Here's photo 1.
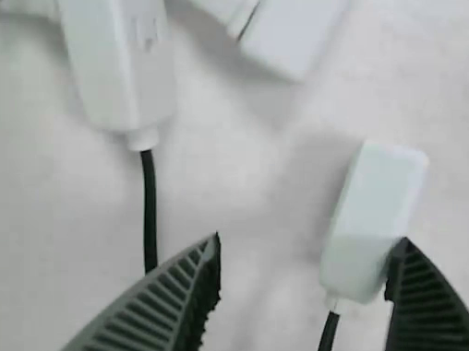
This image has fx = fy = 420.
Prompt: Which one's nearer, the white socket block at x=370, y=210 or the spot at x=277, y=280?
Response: the white socket block at x=370, y=210

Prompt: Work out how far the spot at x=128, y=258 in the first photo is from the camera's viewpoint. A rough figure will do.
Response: 149 millimetres

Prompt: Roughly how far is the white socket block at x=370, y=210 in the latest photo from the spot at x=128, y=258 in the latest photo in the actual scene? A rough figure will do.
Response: 84 millimetres

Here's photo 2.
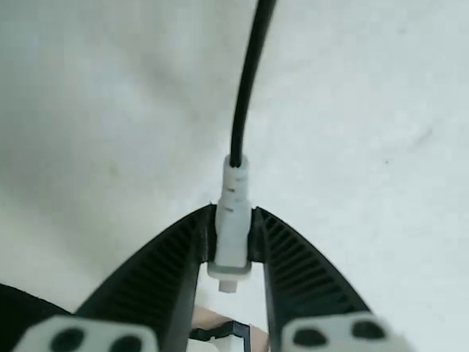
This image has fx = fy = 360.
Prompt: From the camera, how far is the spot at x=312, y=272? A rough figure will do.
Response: 98 millimetres

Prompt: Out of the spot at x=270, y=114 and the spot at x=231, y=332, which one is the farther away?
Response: the spot at x=231, y=332

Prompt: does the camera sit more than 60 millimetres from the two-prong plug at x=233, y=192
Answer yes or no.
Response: yes

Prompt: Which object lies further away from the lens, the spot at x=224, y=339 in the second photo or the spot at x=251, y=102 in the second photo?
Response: the spot at x=224, y=339 in the second photo

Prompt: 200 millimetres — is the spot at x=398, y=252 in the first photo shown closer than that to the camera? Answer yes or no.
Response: yes

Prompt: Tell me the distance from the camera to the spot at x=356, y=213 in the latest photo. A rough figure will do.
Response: 166 millimetres

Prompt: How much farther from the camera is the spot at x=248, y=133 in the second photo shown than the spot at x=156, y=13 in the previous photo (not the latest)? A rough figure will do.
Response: 24 millimetres

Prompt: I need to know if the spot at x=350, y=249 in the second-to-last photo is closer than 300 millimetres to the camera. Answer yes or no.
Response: yes

